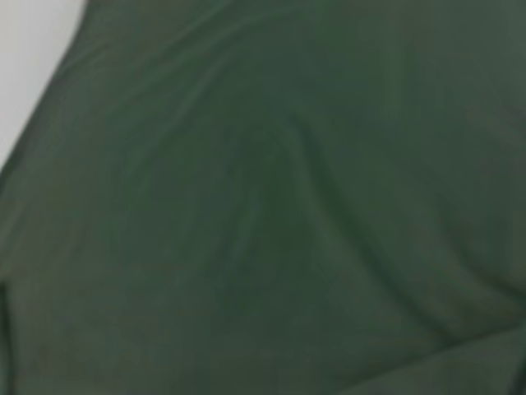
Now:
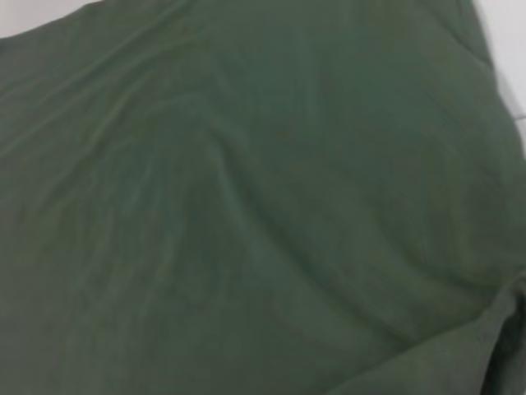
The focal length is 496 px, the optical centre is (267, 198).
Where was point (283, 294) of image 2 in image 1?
[347, 281]
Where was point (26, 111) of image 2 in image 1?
[110, 77]
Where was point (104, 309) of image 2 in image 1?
[188, 275]
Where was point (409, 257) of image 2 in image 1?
[465, 261]
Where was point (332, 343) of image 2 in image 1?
[388, 330]
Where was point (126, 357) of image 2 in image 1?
[208, 320]
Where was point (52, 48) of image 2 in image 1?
[131, 12]
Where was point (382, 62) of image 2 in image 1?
[455, 57]
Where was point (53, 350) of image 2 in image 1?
[146, 306]
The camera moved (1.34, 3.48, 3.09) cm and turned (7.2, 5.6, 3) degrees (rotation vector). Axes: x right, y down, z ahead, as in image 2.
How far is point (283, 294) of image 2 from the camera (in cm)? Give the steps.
In image 1: (347, 281)
Lens distortion: small
With the camera's turn undone = (347, 281) rotated by (-7.2, -5.6, -3) degrees = (305, 342)
Shift in y = 342 - 294 = 48 px
Pixels from centre = 342 - 198 = 144 px
Depth = (focal length * move down - pixels from centre * move ahead) / shift = (496 * 3.48 - 144 * 3.09) / 48 = (1726.08 - 444.96) / 48 = 1281.12 / 48 = 26.7 cm
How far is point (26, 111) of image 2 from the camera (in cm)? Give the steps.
In image 1: (110, 77)
Lens distortion: small
With the camera's turn undone = (110, 77) rotated by (-7.2, -5.6, -3) degrees = (54, 148)
Shift in y = 148 - 111 = 37 px
Pixels from centre = 148 - 198 = -50 px
Depth = (focal length * move down - pixels from centre * move ahead) / shift = (496 * 3.48 - (-50) * 3.09) / 37 = (1726.08 - (-154.5)) / 37 = 1880.58 / 37 = 50.8 cm
